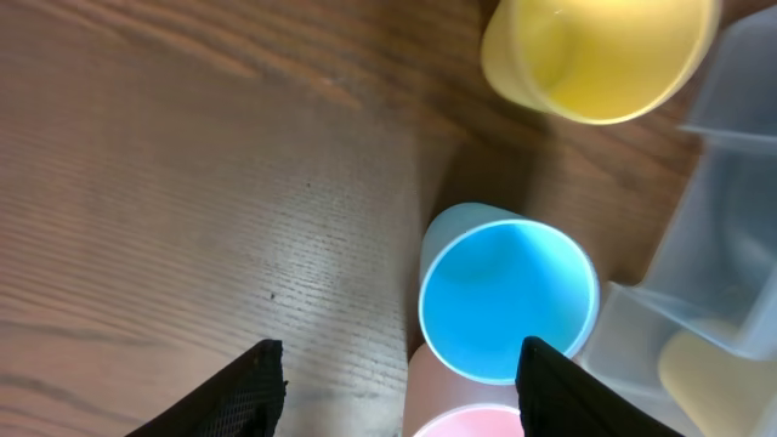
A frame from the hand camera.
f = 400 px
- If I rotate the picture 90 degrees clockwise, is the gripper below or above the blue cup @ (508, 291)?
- Above.
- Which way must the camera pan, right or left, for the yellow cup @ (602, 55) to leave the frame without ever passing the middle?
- Left.
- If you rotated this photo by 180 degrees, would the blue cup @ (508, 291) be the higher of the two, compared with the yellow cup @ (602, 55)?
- Yes.
